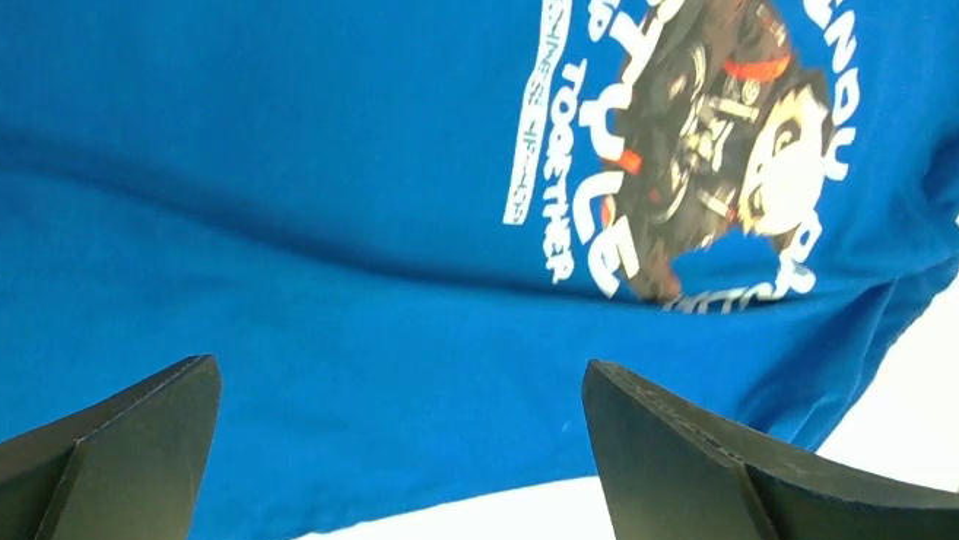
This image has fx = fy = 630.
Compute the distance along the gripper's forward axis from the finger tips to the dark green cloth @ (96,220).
I can't answer that: there isn't a dark green cloth in the photo.

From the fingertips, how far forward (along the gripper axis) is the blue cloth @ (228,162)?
Measured along the approach axis, the fingertips are short of the blue cloth @ (228,162) by 0.089 m.

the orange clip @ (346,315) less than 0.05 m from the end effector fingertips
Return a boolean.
I don't see an orange clip.

